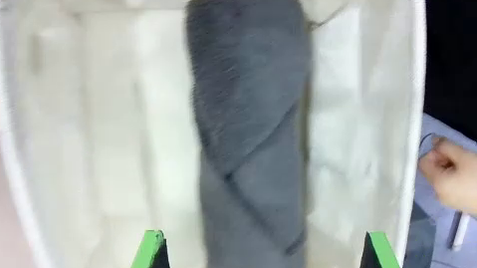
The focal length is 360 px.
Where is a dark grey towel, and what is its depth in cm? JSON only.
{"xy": [248, 36], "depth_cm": 19.6}
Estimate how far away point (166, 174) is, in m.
0.287
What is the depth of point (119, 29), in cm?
24.1
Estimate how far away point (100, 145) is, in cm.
26.3
